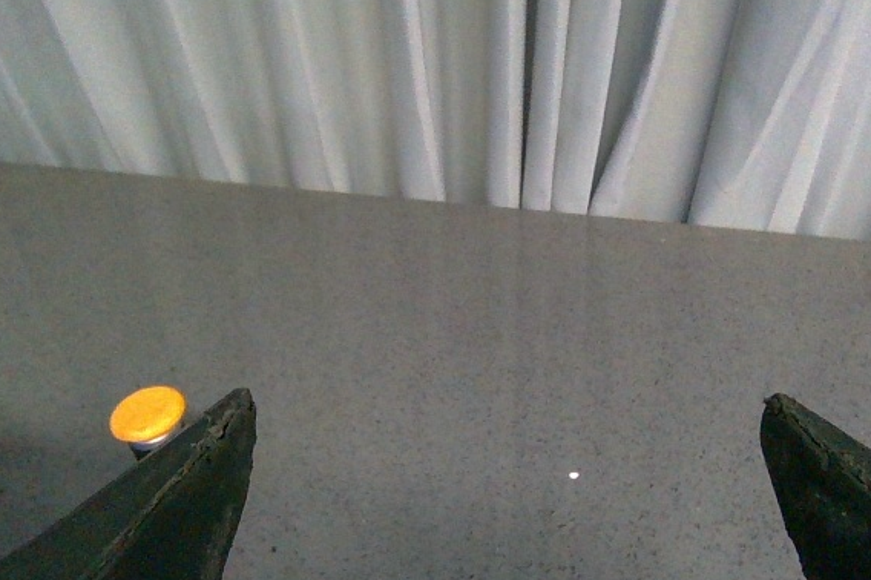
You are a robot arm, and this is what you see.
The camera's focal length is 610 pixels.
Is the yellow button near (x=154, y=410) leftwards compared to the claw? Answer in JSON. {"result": true}
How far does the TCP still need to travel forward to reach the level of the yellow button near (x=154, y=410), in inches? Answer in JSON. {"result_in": 6.6}
